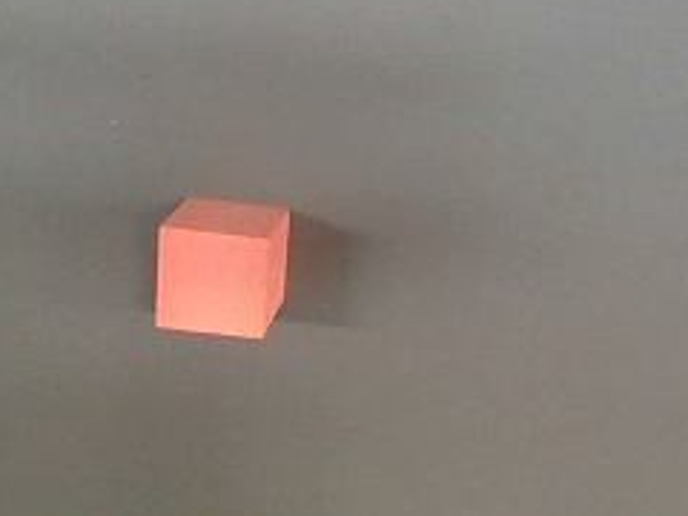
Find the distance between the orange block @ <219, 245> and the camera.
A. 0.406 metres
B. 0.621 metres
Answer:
B
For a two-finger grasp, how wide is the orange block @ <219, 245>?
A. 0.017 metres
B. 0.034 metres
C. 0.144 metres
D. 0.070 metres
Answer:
D
